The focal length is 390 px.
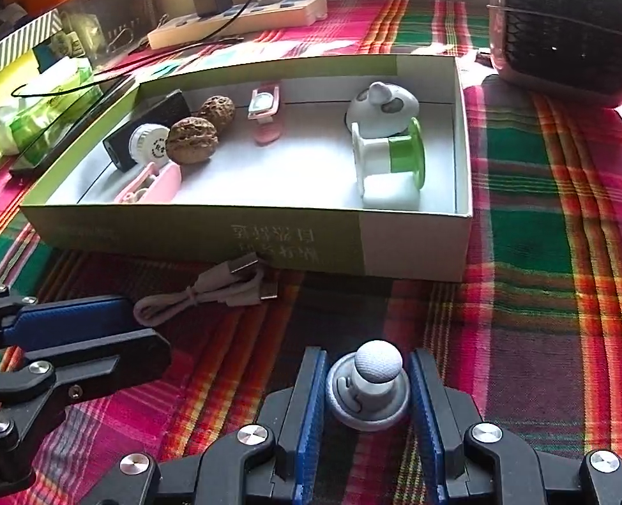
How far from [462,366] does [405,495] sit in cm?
4.8

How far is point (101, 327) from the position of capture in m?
0.145

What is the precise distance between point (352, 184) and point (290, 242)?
6.2cm

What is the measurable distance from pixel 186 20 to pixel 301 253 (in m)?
0.503

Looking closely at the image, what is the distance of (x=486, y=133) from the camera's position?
207 mm

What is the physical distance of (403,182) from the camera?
0.605 ft

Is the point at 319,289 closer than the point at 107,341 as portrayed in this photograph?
No

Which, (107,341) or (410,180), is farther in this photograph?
(410,180)

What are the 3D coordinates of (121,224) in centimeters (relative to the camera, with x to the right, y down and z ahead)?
(-9.0, -1.3, 17.0)

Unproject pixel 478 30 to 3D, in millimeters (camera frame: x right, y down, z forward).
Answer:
(169, -237, 339)

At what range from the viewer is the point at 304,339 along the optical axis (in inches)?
5.60

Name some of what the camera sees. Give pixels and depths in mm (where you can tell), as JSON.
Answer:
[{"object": "shallow green-and-white box", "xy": [405, 248], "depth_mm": 135}, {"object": "small dark heater", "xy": [575, 18], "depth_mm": 173}, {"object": "power strip", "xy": [245, 22], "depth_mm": 423}, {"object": "coiled white USB cable", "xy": [220, 292]}, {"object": "green-and-white spool", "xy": [389, 161], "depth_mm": 167}]

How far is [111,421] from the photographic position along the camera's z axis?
0.132 meters

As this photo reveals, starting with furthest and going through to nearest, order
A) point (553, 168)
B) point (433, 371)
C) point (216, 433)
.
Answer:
point (553, 168) > point (216, 433) > point (433, 371)

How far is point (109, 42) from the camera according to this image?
20.66 inches

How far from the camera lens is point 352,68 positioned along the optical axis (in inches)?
9.00

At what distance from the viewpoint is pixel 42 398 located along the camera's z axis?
0.278 feet

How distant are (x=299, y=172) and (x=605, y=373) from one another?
0.171 metres
